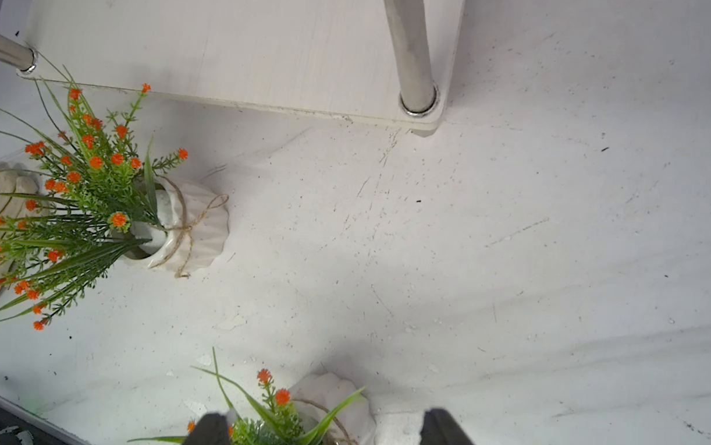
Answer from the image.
(1) what is distance of pixel (264, 231) to the camera
Give it in centimetres.
Solution: 40.5cm
(2) Is the camera more than 20cm away from pixel (576, 388)? Write 1 for yes and 0 for no.
Solution: 1
(3) Say the depth of pixel (371, 26). Give it in centimetres.
Solution: 33.0cm
(4) Based on this photo, what's the distance between pixel (228, 243) and pixel (580, 117) (centimetres)?
Solution: 34.9cm
(5) So how far away from us is pixel (580, 117) in this picture (centimetres)?
Solution: 34.8cm
(6) what is distance of pixel (295, 253) to the camera
Give it in centimetres.
Solution: 39.5cm
(7) Is pixel (228, 243) more distant from the camera than 20cm? Write 1 for yes and 0 for no.
Solution: 1
(8) need distance pixel (576, 388) to pixel (201, 41)
Give it in centimetres.
Solution: 43.6cm
